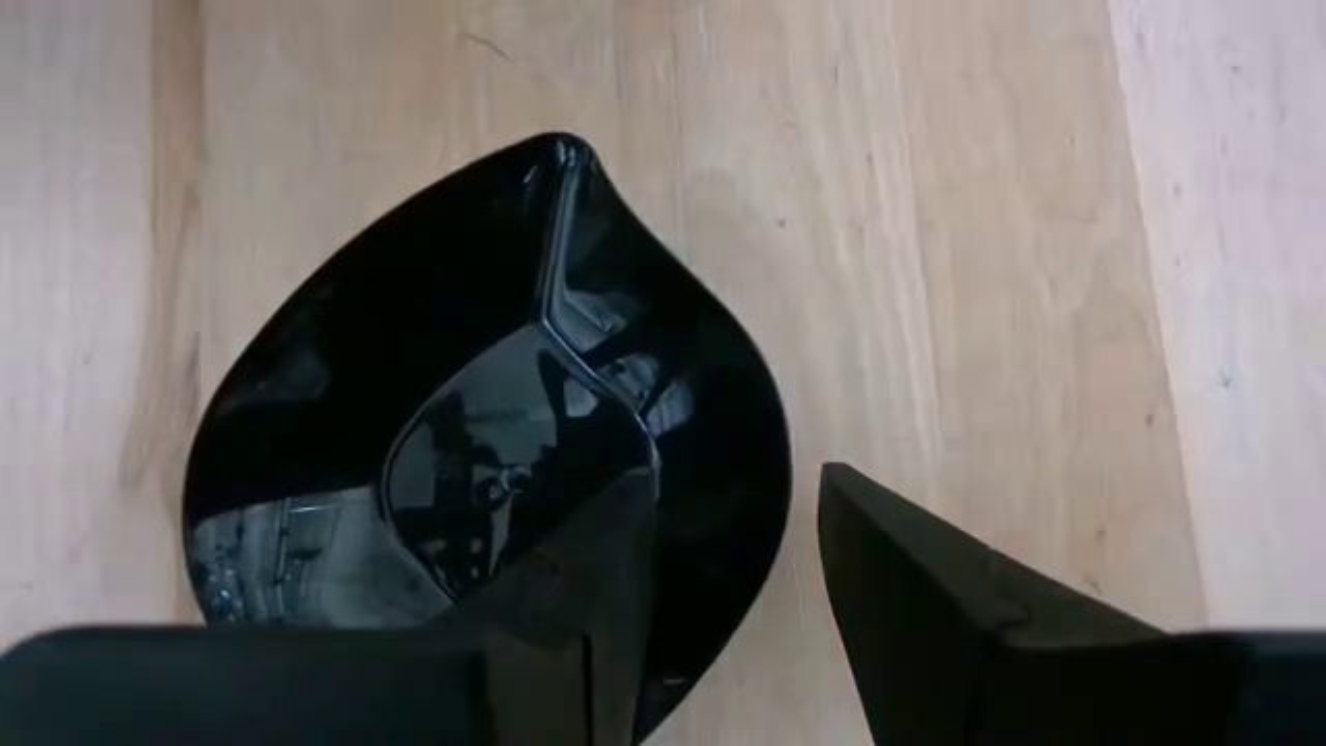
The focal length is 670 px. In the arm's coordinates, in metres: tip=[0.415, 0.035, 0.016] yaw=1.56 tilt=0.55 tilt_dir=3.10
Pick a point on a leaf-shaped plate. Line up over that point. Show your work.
Leaf-shaped plate: at (498, 448)
Where the gripper would land: (728, 490)
Error right in the image ~ -0.038 m
Error up in the image ~ 0.008 m
Image right, in the arm's axes = (cos(yaw), sin(yaw)) = (cos(1.56), sin(1.56)) = (0.011, 1.000)
Image up, in the arm's axes = (-sin(yaw), cos(yaw)) = (-1.000, 0.011)
Move = error right * image right + error up * image up = -0.038 * (0.011, 1.000) + 0.008 * (-1.000, 0.011) = (-0.008, -0.038) m
New position = tip + move = (0.415, 0.035) + (-0.008, -0.038) = (0.407, -0.003) m
Distance to move = sqrt((-0.008)**2 + (-0.038)**2) = 0.039 m
Lined up already (within 0.02 m)? 0.039 >= 0.02, so no
